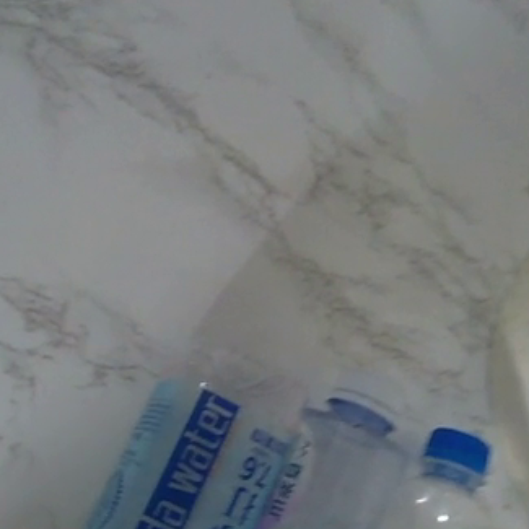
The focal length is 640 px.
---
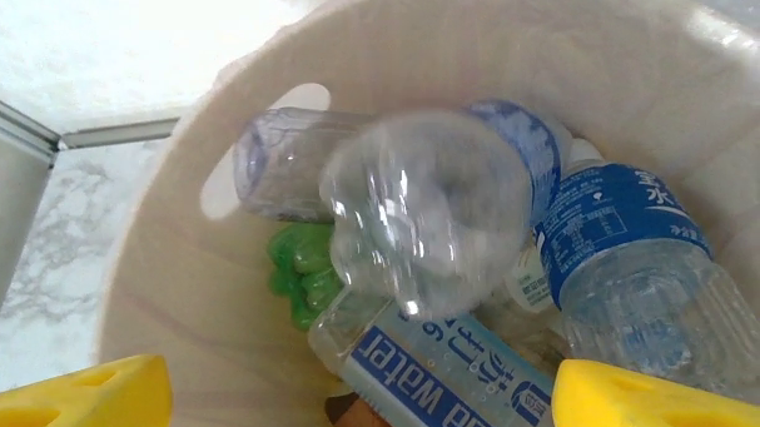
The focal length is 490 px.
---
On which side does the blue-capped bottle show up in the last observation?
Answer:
right
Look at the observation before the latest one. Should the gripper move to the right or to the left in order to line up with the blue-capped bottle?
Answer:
left
